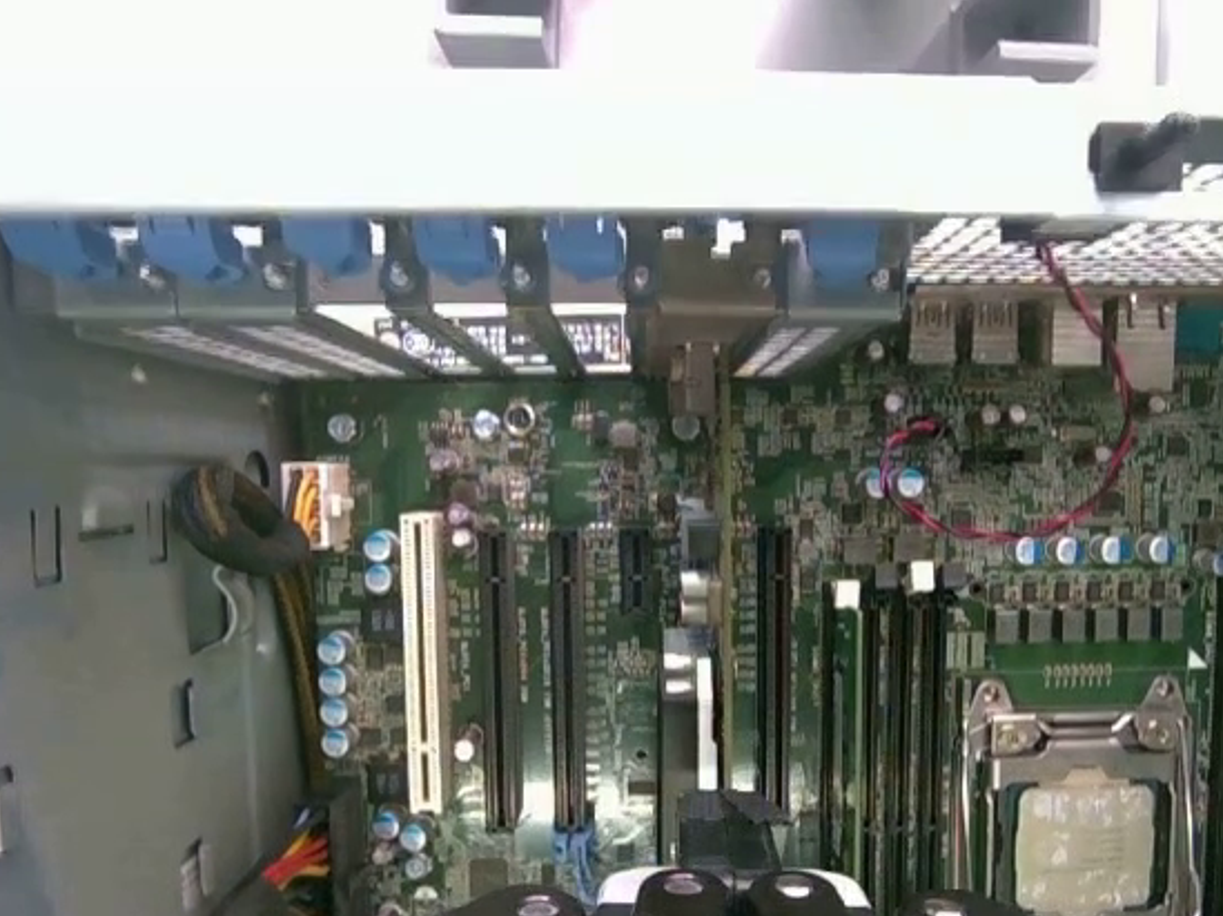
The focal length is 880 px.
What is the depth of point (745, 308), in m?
0.147
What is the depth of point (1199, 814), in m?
0.275
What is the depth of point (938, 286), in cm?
22.7
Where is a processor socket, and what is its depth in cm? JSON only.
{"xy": [1085, 836], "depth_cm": 26.8}
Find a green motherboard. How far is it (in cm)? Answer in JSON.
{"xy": [640, 556], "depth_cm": 25.7}
